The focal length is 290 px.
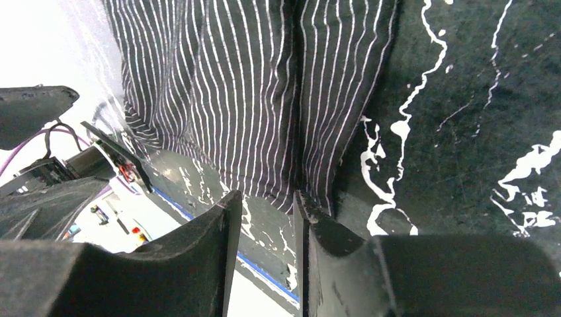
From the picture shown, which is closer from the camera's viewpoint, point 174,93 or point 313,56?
point 313,56

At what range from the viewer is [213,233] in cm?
9.0

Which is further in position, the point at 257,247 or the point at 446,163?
the point at 257,247

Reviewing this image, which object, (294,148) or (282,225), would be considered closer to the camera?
(294,148)

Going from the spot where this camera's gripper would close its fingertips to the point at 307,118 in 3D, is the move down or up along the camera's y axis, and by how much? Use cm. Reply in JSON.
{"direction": "up", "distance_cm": 3.7}

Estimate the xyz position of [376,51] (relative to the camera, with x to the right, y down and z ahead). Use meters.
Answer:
(0.032, -0.037, 0.096)

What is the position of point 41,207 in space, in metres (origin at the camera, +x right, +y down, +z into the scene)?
(-0.135, 0.026, 0.160)

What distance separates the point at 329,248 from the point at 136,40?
7.03 inches

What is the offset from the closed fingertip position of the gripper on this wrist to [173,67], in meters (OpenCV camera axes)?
(-0.053, -0.071, 0.013)

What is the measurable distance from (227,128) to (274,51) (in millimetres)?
61

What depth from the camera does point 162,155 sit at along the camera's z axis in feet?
1.047

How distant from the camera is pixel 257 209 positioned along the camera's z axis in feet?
0.777

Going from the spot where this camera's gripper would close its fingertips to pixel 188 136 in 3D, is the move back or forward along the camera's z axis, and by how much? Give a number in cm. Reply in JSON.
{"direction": "forward", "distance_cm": 6.1}

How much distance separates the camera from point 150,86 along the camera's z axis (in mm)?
202

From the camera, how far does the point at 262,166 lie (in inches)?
6.15

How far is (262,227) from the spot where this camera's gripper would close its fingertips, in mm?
109

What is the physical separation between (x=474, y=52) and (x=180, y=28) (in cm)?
12.8

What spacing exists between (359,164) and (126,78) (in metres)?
0.176

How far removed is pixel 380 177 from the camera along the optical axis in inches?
5.15

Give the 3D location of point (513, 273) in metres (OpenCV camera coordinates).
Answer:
(0.026, 0.013, 0.032)

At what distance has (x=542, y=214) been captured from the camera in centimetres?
9.4

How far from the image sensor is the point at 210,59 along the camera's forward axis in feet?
0.422

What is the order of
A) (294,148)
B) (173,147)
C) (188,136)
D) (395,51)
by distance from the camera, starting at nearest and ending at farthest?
(395,51) < (294,148) < (188,136) < (173,147)

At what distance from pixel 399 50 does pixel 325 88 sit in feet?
0.110

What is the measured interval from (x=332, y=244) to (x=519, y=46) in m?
0.071

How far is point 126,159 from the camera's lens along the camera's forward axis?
0.437m

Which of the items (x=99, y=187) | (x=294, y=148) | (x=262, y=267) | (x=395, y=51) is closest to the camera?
(x=395, y=51)
